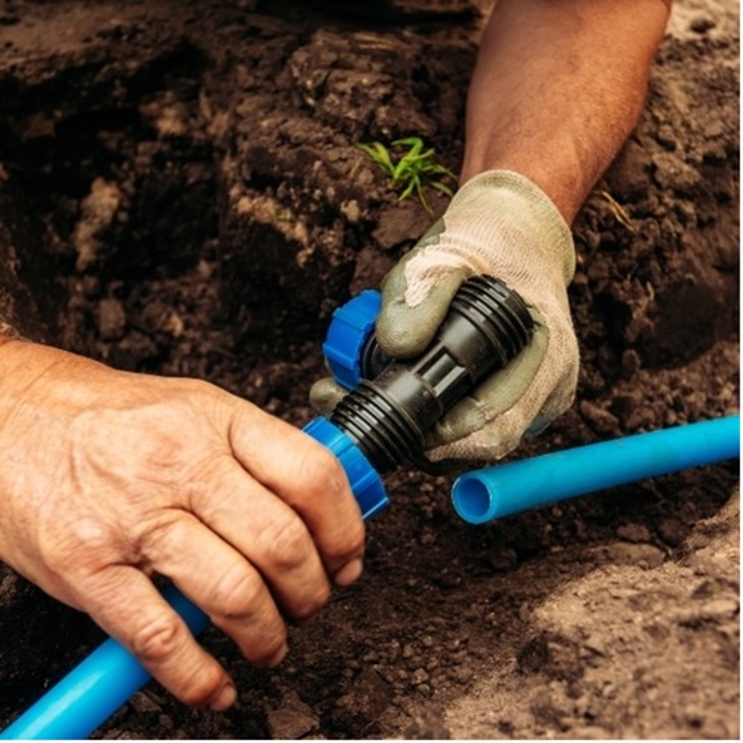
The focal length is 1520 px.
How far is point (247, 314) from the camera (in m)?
0.929
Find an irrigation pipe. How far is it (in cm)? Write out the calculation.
Pixel: (592, 470)
Opposite edges: (452, 500), (737, 434)
Size in pixels = √((737 - 452)² + (500 - 434)²) = 293 px
Actual size ≈ 14.6 cm
Depth = focal length × actual size / size in pixels = 1520 × 14.6 / 293 = 75.7 cm
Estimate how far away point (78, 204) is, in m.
0.930
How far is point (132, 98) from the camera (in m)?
0.928
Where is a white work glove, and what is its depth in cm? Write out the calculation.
Pixel: (528, 269)
Opposite edges: (474, 459), (501, 171)
Size in pixels = √((501 - 474)² + (459 - 171)²) = 289 px
Actual size ≈ 14.0 cm
Depth = focal length × actual size / size in pixels = 1520 × 14.0 / 289 = 73.6 cm
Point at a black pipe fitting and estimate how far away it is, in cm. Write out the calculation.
Pixel: (433, 373)
Opposite edges: (355, 443), (519, 296)
Size in pixels = √((519 - 355)² + (443 - 296)²) = 220 px
Actual size ≈ 10.0 cm
Depth = focal length × actual size / size in pixels = 1520 × 10.0 / 220 = 69.1 cm
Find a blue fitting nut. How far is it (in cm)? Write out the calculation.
Pixel: (351, 336)
Opposite edges: (338, 382), (366, 290)
Size in pixels = √((366 - 338)² + (382 - 290)²) = 96 px
Actual size ≈ 4.6 cm
Depth = focal length × actual size / size in pixels = 1520 × 4.6 / 96 = 72.8 cm
